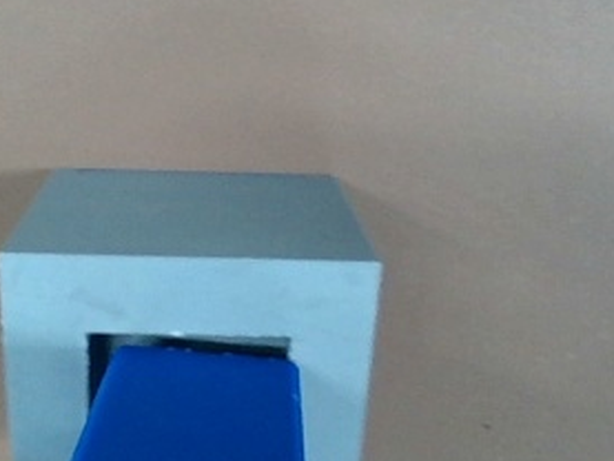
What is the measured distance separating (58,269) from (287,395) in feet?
0.198

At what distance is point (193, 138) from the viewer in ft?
0.880

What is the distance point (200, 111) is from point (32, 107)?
52 mm

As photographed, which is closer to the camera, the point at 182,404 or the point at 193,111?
the point at 182,404

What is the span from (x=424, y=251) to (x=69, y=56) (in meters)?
0.130

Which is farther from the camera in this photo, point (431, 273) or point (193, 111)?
point (431, 273)

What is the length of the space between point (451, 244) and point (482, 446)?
0.081 meters

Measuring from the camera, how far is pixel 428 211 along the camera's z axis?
0.936ft

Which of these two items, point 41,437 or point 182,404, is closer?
point 182,404

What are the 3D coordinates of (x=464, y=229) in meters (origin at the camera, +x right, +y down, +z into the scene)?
(0.052, 0.000, 0.289)

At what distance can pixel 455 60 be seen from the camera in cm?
27.1

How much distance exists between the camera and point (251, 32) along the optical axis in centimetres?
26.1

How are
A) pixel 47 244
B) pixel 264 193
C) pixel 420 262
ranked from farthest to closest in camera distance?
pixel 420 262, pixel 264 193, pixel 47 244

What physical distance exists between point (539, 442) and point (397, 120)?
0.134 meters

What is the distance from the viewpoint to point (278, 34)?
26.2 centimetres

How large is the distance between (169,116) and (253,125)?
26 mm

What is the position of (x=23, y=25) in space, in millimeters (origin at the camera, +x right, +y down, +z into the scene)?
(-85, -61, 252)

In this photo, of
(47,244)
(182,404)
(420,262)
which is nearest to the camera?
(182,404)

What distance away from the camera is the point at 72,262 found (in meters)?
0.194

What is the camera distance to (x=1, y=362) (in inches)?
11.17

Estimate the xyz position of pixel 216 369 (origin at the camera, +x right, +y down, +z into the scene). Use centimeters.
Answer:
(-2.1, 3.2, 19.6)

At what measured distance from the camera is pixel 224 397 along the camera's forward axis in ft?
0.604

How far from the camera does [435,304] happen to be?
0.971 ft
